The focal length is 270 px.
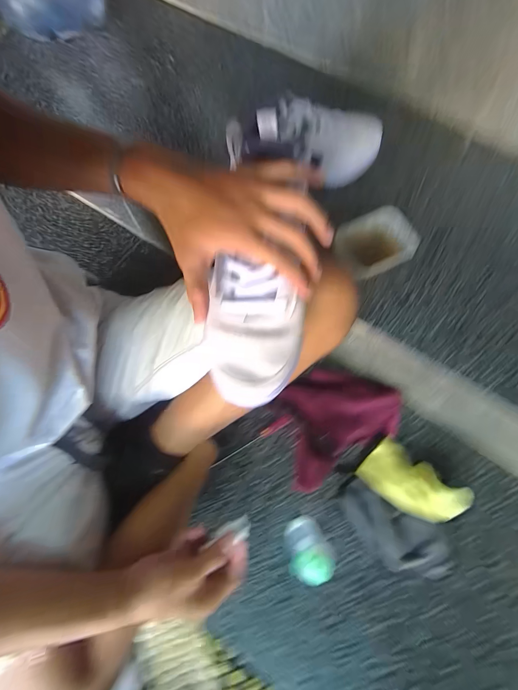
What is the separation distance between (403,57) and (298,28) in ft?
0.795

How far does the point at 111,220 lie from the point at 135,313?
16.38 inches

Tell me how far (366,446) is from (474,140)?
0.647 meters

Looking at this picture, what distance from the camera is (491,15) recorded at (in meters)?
0.410

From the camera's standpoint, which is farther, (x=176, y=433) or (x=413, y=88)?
(x=413, y=88)

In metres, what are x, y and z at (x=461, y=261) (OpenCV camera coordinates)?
(0.336, -0.138, 0.447)

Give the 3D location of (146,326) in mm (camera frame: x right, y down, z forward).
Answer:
(-158, -26, 379)

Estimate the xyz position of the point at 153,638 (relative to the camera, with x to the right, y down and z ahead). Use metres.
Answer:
(-0.190, 0.530, 0.488)

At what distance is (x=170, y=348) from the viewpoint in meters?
0.377

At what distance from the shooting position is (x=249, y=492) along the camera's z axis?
482 millimetres

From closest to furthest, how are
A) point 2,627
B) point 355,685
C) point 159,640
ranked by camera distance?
1. point 2,627
2. point 355,685
3. point 159,640

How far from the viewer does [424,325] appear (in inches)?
16.54

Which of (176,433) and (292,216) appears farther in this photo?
(176,433)

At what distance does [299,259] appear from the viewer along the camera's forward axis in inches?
9.94

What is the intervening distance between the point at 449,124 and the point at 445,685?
98.6 cm

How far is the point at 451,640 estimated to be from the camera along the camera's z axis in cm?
42.1

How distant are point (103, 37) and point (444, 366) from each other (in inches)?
39.30

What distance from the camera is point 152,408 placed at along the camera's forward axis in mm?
457

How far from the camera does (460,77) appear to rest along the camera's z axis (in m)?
0.493

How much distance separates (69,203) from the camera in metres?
0.664

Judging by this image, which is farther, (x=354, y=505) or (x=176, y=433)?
(x=354, y=505)

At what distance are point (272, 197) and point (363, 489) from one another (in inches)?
19.18

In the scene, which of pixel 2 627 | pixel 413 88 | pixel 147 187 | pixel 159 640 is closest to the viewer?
pixel 147 187
